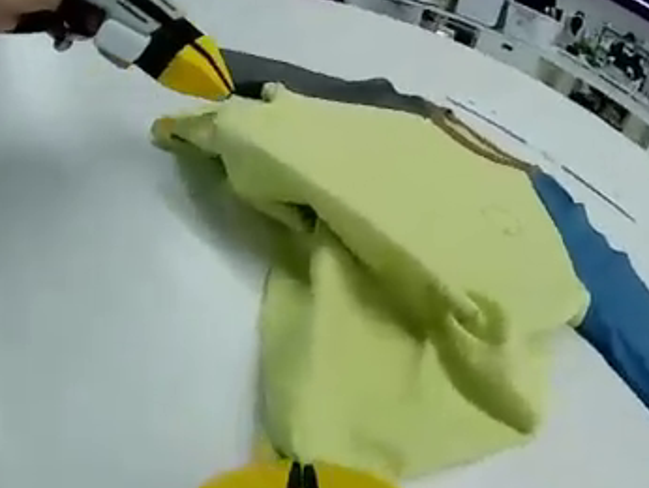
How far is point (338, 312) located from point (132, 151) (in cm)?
20.1

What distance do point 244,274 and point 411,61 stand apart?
1.940ft

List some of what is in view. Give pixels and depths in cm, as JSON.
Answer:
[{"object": "dark sleeve", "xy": [359, 87], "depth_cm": 41.5}, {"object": "garment", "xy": [424, 284], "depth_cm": 17.4}]

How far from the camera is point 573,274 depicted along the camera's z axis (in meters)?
0.242

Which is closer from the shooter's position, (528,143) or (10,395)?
(10,395)

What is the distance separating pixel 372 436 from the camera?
0.443 feet

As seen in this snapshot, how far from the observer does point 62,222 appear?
0.640 ft

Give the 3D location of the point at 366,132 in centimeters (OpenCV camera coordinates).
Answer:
(3.8, -9.8, 33.6)

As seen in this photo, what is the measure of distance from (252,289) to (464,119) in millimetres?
374

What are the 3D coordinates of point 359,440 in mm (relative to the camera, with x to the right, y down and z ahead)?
(14, 71, 132)

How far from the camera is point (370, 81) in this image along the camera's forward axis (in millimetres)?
426

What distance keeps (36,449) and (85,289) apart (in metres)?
0.082

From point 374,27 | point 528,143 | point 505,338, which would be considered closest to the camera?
point 505,338

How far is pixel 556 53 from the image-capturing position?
84.53 inches

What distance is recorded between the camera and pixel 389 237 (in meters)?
0.174

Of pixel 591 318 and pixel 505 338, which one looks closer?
pixel 505 338

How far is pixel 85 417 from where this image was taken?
119mm

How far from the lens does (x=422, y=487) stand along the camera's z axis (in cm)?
12.6
